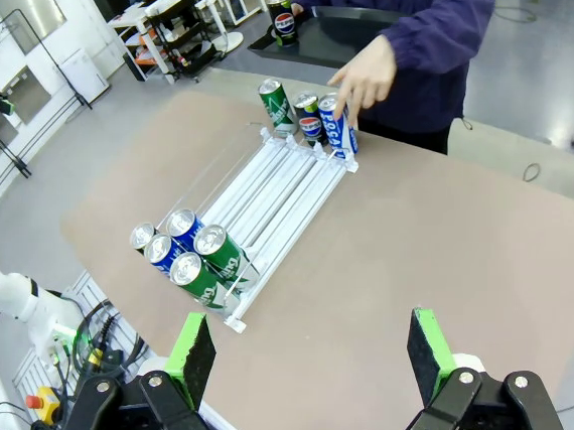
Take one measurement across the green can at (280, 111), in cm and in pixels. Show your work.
Actual size ≈ 13.2 cm
Opposite edges: (266, 79), (290, 134)
Apparent size = √((290 − 266)² + (134 − 79)²) = 60 px
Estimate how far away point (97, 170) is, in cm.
254.1
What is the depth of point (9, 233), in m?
2.503
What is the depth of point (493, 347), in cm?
44.8
